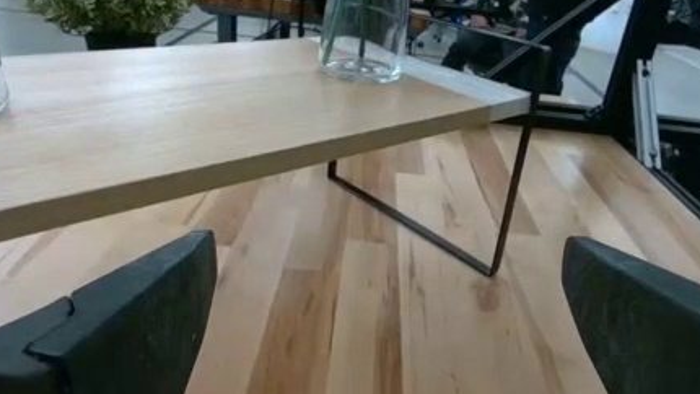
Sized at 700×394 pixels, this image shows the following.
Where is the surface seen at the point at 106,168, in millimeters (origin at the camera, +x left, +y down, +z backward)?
(92, -11, -198)

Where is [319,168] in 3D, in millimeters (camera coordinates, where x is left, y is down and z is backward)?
(32, -31, -563)

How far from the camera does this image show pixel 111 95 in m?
0.271

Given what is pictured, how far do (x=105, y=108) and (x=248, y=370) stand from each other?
0.549 ft

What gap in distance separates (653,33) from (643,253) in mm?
369

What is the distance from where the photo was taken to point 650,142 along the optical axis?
0.670 meters

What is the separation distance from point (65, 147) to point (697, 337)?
21.8 centimetres

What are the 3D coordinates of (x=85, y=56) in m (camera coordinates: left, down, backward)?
(0.170, -0.091, -0.333)

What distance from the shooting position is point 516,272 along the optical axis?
425mm

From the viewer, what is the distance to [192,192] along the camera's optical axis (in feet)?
0.677

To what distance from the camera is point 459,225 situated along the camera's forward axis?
0.484 m

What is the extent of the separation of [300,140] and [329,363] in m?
0.151

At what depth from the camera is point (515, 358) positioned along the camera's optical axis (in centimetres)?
34.0

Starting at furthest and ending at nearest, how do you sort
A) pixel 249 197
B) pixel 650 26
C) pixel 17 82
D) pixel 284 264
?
1. pixel 650 26
2. pixel 249 197
3. pixel 284 264
4. pixel 17 82

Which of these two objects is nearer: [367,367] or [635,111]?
[367,367]

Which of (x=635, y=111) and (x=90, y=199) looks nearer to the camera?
(x=90, y=199)

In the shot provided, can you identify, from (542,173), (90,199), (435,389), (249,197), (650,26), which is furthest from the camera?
(650,26)

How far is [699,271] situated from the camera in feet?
1.487

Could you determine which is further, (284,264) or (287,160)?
(284,264)

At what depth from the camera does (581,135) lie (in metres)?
0.741

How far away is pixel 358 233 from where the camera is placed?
17.98 inches

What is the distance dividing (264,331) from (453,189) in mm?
278

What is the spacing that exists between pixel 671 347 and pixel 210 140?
0.194m
